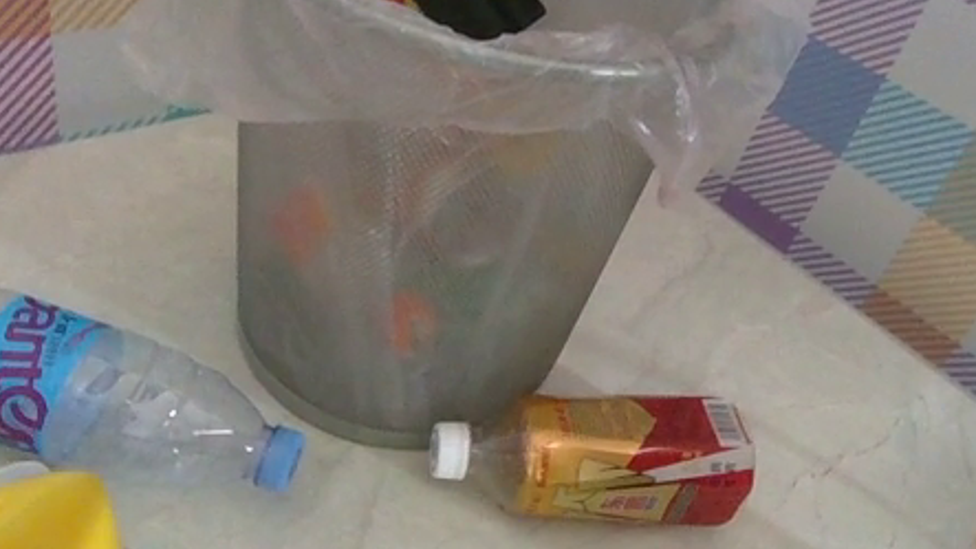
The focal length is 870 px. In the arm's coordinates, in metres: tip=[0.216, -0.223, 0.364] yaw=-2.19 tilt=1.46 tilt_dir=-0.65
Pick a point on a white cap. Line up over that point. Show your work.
White cap: pixel (452, 435)
Where the gripper would land: below the image
Offset right in the image ~ 0.031 m
Offset up in the image ~ 0.265 m
Image right, in the arm's axes = (cos(yaw), sin(yaw)) = (cos(-2.19), sin(-2.19)) = (-0.580, -0.814)
Image up, in the arm's axes = (-sin(yaw), cos(yaw)) = (0.814, -0.580)
Move = offset right * image right + offset up * image up = 0.031 * (-0.580, -0.814) + 0.265 * (0.814, -0.580) = (0.198, -0.179) m
New position = tip + move = (0.216, -0.223) + (0.198, -0.179) = (0.414, -0.402) m
Length of the move = sqrt(0.198**2 + (-0.179)**2) = 0.267 m
Already lined up (within 0.02 m)? 0.267 >= 0.02, so no
